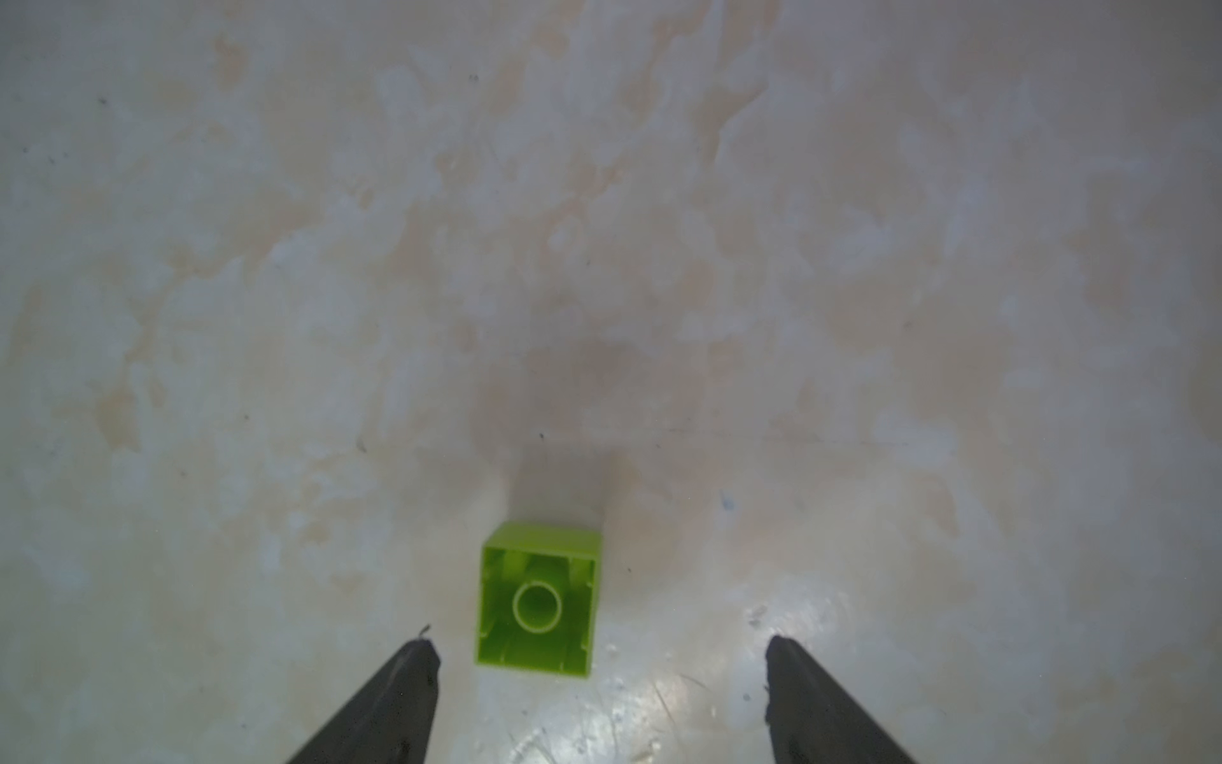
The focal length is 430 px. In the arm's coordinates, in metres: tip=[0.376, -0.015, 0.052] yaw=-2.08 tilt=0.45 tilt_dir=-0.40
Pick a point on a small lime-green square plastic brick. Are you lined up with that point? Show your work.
Small lime-green square plastic brick: pixel (537, 601)
Where the gripper would land: (612, 573)
Offset right in the picture: about -0.020 m
Offset up in the picture: about -0.002 m
Picture right, in the arm's axes = (cos(yaw), sin(yaw)) = (cos(-2.08), sin(-2.08)) = (-0.487, -0.873)
Picture up, in the arm's axes = (-sin(yaw), cos(yaw)) = (0.873, -0.487)
Move = offset right * picture right + offset up * picture up = -0.020 * (-0.487, -0.873) + (-0.002) * (0.873, -0.487) = (0.008, 0.018) m
Goal = tip + move = (0.376, -0.015) + (0.008, 0.018) = (0.384, 0.003) m
Distance to move = sqrt(0.008^2 + 0.018^2) = 0.01970 m
Lined up (within 0.02 m)? 0.01970 < 0.02, so yes
